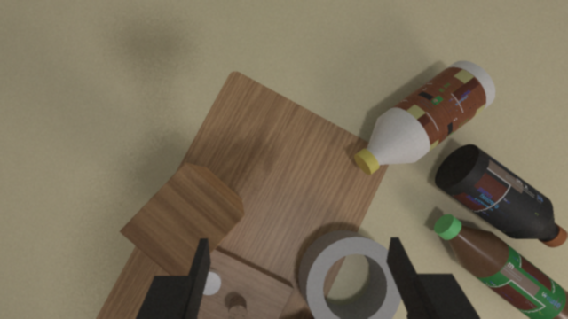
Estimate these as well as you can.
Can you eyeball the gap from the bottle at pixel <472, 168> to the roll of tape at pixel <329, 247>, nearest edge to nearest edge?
10.6 cm
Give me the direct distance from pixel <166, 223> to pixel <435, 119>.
30.5 cm
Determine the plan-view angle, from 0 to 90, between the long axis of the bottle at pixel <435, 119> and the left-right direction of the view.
35°
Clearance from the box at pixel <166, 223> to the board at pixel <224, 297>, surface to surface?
0.9 cm
